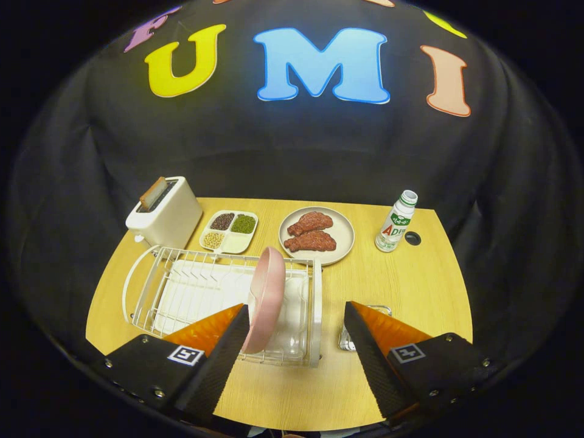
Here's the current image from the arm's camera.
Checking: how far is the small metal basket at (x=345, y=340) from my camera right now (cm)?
29.5 centimetres
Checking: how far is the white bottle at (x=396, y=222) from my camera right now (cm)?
39.3 centimetres
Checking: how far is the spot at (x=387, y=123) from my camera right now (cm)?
43.1 centimetres
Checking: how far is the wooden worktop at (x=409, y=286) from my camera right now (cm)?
38.8 centimetres
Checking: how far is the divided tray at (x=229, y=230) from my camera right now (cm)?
54.0 centimetres
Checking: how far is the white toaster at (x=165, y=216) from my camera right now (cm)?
42.5 centimetres
